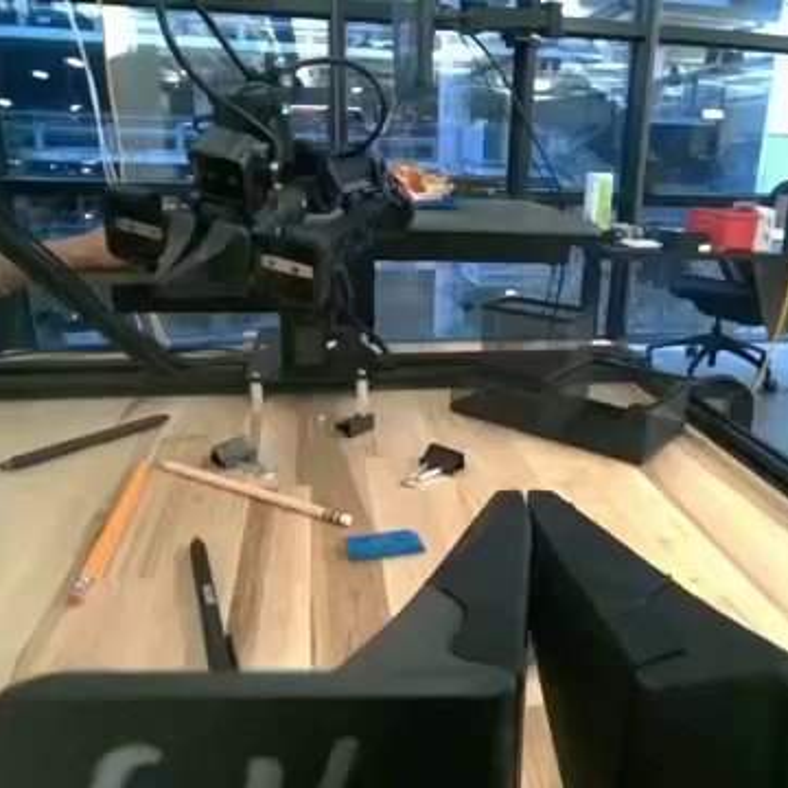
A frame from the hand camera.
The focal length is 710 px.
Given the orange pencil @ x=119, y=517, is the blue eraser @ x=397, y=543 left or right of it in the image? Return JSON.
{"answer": "right"}

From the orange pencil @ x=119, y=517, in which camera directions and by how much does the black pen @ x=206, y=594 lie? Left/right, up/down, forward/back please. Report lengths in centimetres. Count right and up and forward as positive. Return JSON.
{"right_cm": 8.8, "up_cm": -3.0, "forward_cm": -7.7}

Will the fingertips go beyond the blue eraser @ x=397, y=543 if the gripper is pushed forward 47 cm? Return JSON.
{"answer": true}

